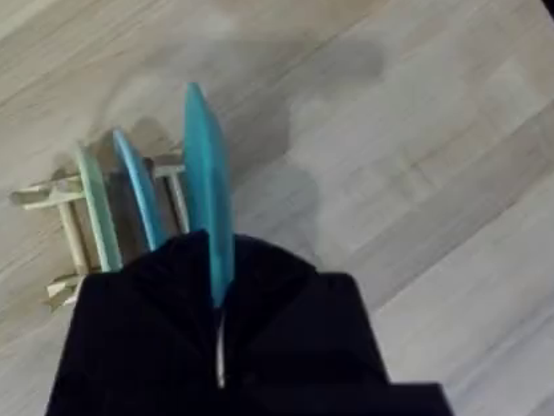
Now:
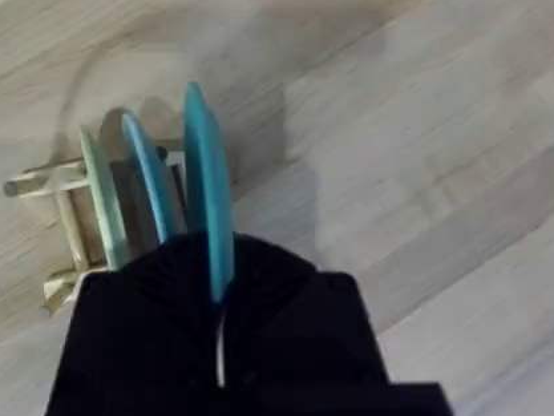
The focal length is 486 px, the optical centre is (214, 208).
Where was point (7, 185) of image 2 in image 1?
[16, 195]
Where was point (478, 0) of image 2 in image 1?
[436, 0]
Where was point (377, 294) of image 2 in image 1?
[365, 276]
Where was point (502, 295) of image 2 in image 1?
[486, 271]
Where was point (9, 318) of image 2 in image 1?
[26, 315]
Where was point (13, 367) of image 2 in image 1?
[32, 361]
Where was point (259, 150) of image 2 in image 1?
[244, 149]
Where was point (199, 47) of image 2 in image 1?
[184, 60]
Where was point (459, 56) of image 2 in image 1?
[422, 51]
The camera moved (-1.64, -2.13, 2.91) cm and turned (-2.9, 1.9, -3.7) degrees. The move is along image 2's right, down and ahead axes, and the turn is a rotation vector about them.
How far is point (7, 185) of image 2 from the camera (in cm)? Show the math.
In image 1: (16, 195)
Lens distortion: small
Corrected for the turn = (16, 195) rotated by (2.9, -1.9, 3.7) degrees = (-2, 156)
Disparity in y = 156 - 185 = -29 px
Pixels from centre = 156 - 208 = -52 px
Depth = (focal length · move down - pixels from centre · move ahead) / disparity = (486 · (-2.13) - (-52) · 2.91) / (-29) = (-1035.18 - (-151.32)) / (-29) = -883.86 / (-29) = 30.5 cm
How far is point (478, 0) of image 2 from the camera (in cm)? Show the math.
In image 1: (436, 0)
Lens distortion: small
Corrected for the turn = (436, 0) rotated by (2.9, -1.9, 3.7) degrees = (435, -12)
Disparity in x = 435 - 478 = -43 px
Pixels from centre = 435 - 214 = 221 px
Depth = (focal length · move right - pixels from centre · move ahead) / disparity = (486 · (-1.64) - 221 · 2.91) / (-43) = (-797.04 - 643.11) / (-43) = -1440.15 / (-43) = 33.5 cm
